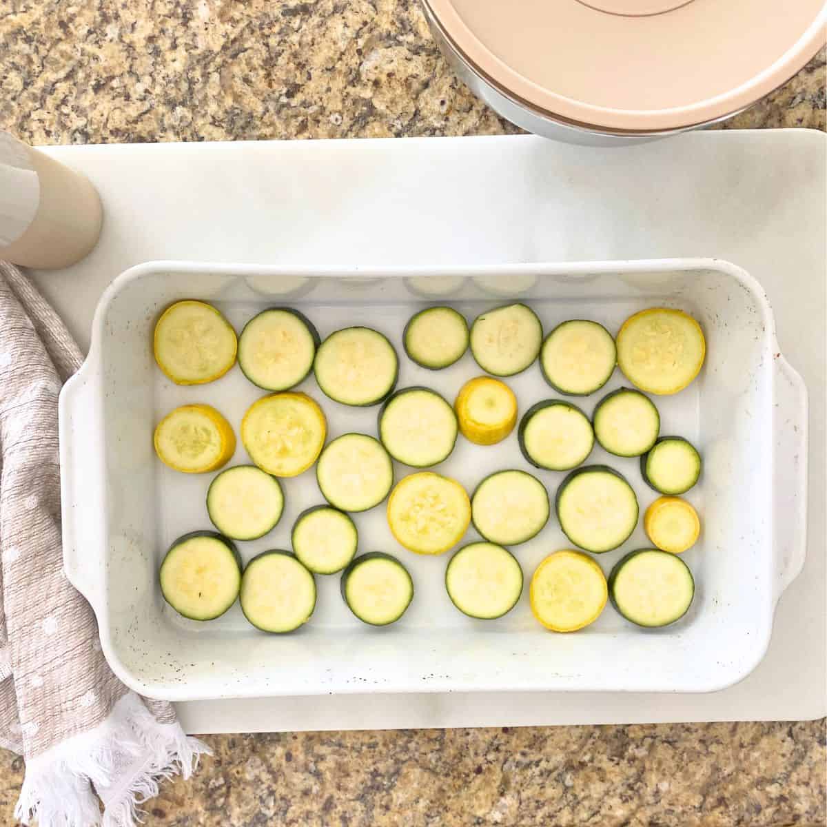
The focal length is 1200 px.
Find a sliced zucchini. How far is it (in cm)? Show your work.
Position in the image: (201, 575)
Edge pixels: (191, 619), (211, 531)
Apparent size = √((211 − 191)² + (619 − 531)²) = 90 px
Physical size ≈ 4.8 cm
Depth = focal length × physical size / apparent size = 1200 × 4.8 / 90 = 64.0 cm
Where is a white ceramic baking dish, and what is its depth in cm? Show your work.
Position in the image: (431, 630)
Edge pixels: (66, 497), (801, 480)
Apparent size = √((801 − 66)² + (497 − 480)²) = 735 px
Physical size ≈ 38.0 cm
Depth = focal length × physical size / apparent size = 1200 × 38.0 / 735 = 62.0 cm
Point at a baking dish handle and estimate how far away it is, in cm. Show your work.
Position in the image: (83, 486)
Edge pixels: (83, 364), (95, 610)
Apparent size = √((95 − 83)² + (610 − 364)²) = 246 px
Physical size ≈ 12.1 cm
Depth = focal length × physical size / apparent size = 1200 × 12.1 / 246 = 59.0 cm
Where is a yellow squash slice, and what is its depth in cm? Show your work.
Position in the image: (661, 350)
Edge pixels: (617, 347), (706, 352)
Apparent size = √((706 − 617)² + (352 − 347)²) = 89 px
Physical size ≈ 4.7 cm
Depth = focal length × physical size / apparent size = 1200 × 4.7 / 89 = 63.4 cm
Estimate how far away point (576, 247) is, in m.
0.636
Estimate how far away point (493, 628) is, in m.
0.649
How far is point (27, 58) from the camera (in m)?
0.645
